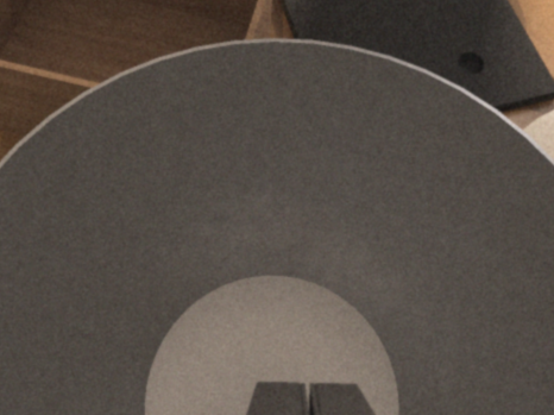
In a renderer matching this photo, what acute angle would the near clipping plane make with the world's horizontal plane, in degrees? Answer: about 24°
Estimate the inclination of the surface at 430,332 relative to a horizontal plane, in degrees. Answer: about 52°
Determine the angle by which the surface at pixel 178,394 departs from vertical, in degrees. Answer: about 90°
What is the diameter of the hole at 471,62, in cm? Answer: about 1.5 centimeters
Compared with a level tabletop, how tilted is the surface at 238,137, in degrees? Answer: about 68°
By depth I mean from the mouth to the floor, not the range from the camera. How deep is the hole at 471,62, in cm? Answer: about 0.7 centimeters
